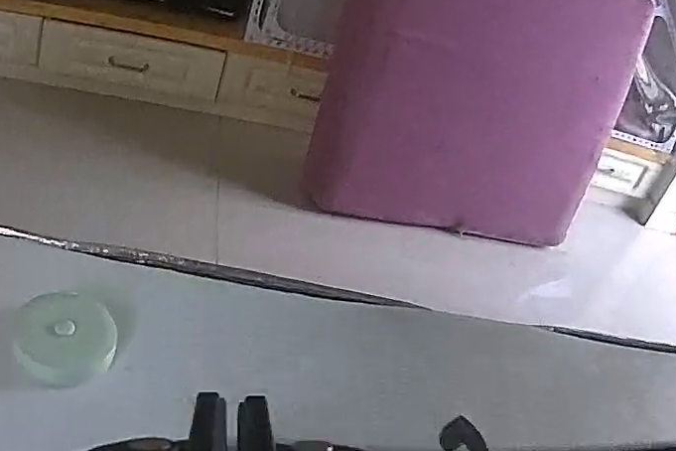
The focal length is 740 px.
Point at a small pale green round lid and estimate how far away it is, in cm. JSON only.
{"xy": [66, 337], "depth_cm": 33.8}
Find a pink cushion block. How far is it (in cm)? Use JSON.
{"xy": [475, 72], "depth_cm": 162.5}
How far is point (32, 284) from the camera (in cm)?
37.7
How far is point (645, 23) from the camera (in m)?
1.583
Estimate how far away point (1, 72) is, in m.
1.902
